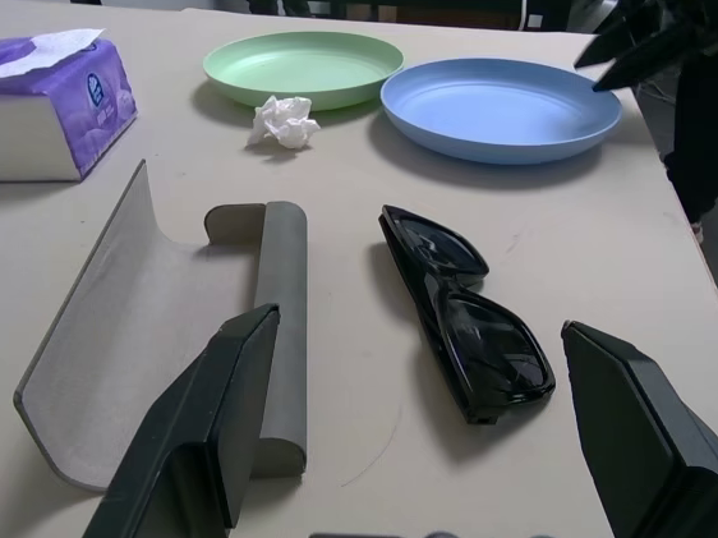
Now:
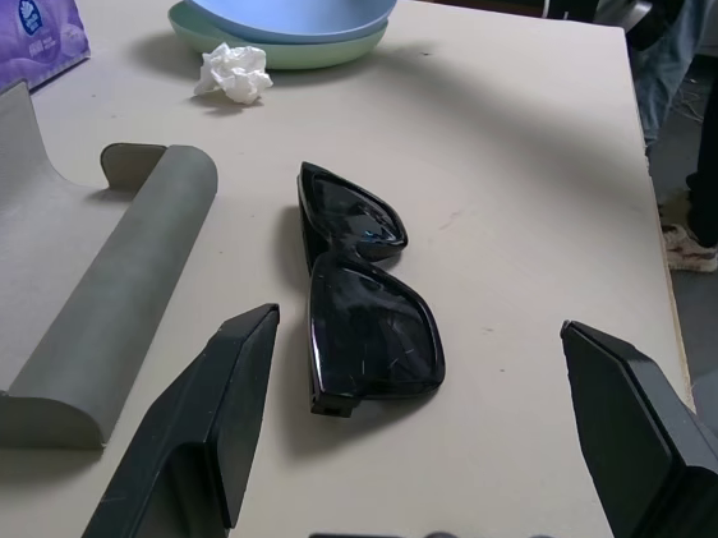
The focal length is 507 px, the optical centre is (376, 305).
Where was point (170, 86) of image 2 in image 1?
[219, 136]
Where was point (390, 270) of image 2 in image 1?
[482, 294]
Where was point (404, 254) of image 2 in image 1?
[485, 279]
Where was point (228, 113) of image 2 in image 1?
[284, 159]
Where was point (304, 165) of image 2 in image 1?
[386, 208]
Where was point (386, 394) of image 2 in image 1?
[518, 402]
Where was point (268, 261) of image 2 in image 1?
[373, 296]
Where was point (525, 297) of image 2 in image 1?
[597, 304]
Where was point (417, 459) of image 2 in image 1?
[552, 452]
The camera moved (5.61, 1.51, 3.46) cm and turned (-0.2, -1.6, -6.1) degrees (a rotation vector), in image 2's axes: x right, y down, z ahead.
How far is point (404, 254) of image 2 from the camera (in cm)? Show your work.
Match in image 1: (485, 279)
Lens distortion: small
Corrected for the turn = (485, 279) rotated by (0.2, 1.6, 6.1) degrees = (502, 290)
Shift in x = 502 - 404 = 98 px
Pixels from centre = 502 - 376 = 126 px
Depth = (focal length * move right - pixels from centre * move ahead) / shift = (507 * 5.61 - 126 * 3.46) / 98 = (2844.27 - 435.96) / 98 = 2408.31 / 98 = 24.6 cm
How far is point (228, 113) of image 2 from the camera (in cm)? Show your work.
Match in image 1: (284, 159)
Lens distortion: small
Corrected for the turn = (284, 159) rotated by (0.2, 1.6, 6.1) degrees = (314, 150)
Shift in x = 314 - 228 = 86 px
Pixels from centre = 314 - 376 = -62 px
Depth = (focal length * move right - pixels from centre * move ahead) / shift = (507 * 5.61 - (-62) * 3.46) / 86 = (2844.27 - (-214.52)) / 86 = 3058.79 / 86 = 35.6 cm
